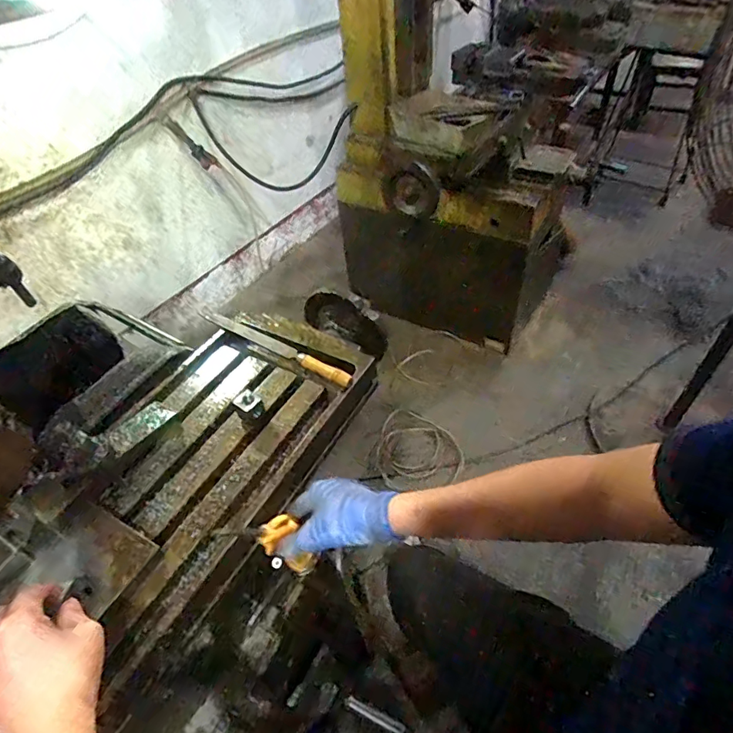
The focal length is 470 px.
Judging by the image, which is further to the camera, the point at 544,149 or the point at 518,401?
the point at 518,401

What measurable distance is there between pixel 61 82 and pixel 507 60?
129.3cm

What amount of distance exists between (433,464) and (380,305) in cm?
92.9

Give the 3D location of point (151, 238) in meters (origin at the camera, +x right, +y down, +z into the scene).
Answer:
(-0.803, -0.480, 1.769)

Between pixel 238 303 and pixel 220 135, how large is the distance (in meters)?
0.714

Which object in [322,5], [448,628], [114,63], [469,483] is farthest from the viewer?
[322,5]

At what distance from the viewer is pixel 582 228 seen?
1778 millimetres

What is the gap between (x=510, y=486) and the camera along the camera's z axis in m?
0.445

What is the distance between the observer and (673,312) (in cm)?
183.3

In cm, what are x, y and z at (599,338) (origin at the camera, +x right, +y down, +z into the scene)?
(92.9, -11.2, 185.8)

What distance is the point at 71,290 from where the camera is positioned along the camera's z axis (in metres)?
1.572

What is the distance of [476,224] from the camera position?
5.018 ft

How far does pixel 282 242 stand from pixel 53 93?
1.106 meters

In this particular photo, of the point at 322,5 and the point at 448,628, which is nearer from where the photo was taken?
the point at 448,628

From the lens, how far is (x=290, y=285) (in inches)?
94.77

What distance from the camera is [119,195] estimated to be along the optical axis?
1.603 m

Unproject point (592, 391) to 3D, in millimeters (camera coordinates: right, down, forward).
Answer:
(887, 97, 1835)

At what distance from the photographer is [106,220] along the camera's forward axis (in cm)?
160.2

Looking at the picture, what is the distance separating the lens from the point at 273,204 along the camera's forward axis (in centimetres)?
221.9

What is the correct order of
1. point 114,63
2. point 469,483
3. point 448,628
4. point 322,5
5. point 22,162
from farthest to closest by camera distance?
point 322,5 > point 114,63 > point 22,162 > point 448,628 > point 469,483

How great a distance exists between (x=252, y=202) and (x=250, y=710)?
1.971 m

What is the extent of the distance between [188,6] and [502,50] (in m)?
1.122

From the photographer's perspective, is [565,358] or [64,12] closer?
[64,12]
